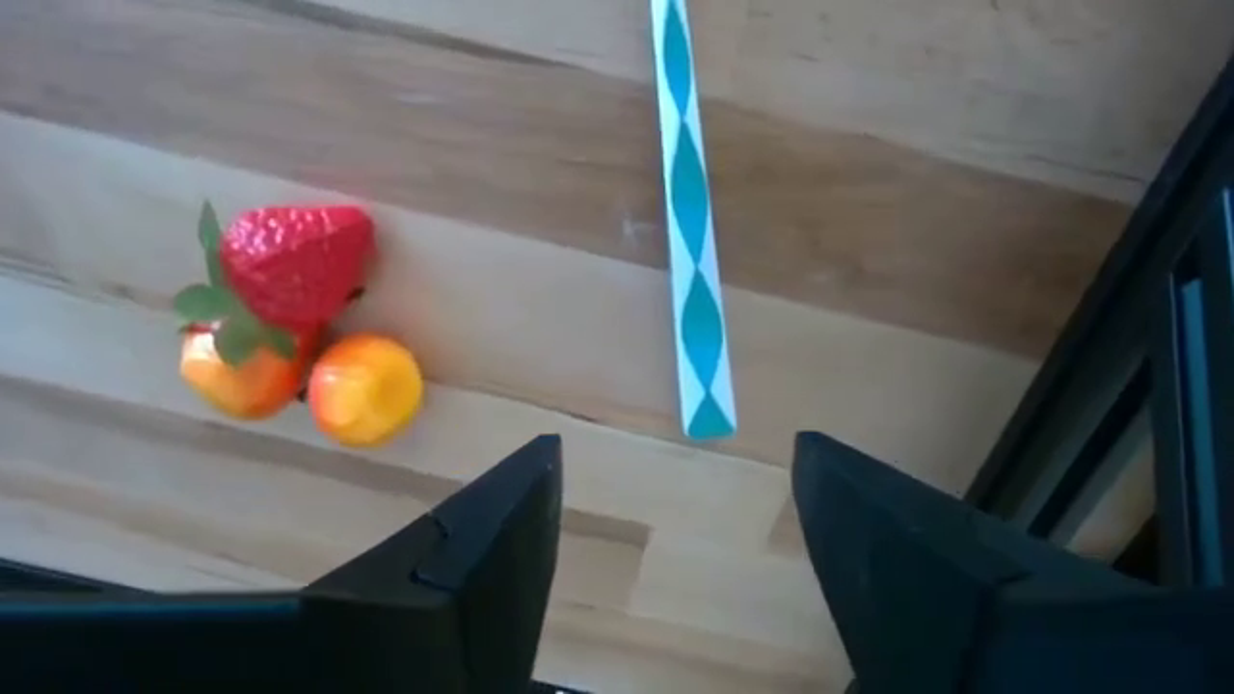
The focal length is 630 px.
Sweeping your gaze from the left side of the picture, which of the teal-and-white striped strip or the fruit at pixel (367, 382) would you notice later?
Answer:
the teal-and-white striped strip
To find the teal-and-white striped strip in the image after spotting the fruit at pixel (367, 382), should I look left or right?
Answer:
right
